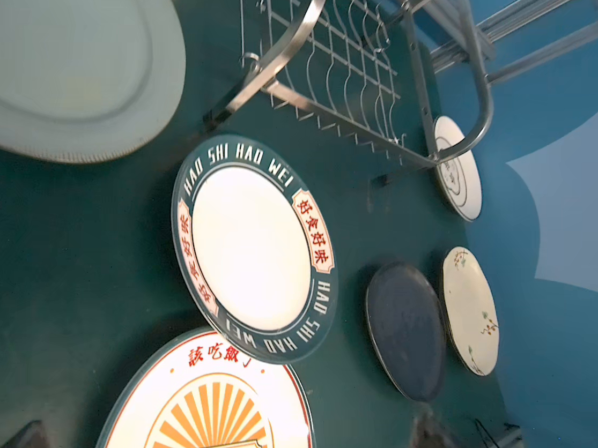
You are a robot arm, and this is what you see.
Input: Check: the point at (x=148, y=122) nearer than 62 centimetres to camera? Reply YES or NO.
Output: YES.
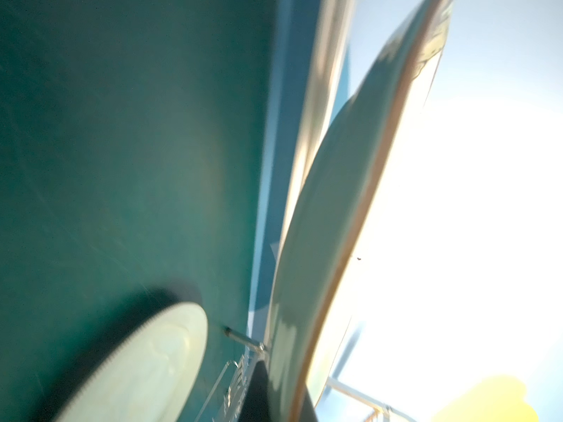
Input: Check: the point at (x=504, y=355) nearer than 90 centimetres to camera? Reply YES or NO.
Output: YES.
